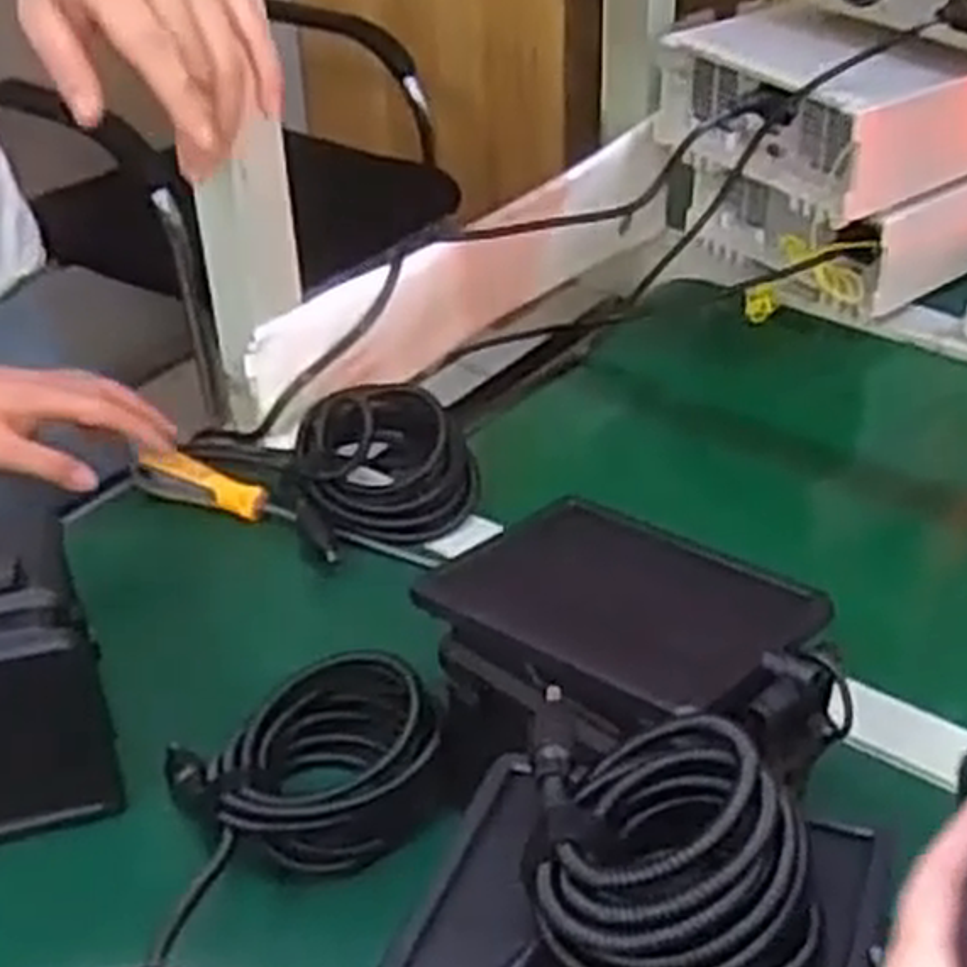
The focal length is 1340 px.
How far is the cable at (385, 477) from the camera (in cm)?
88.0
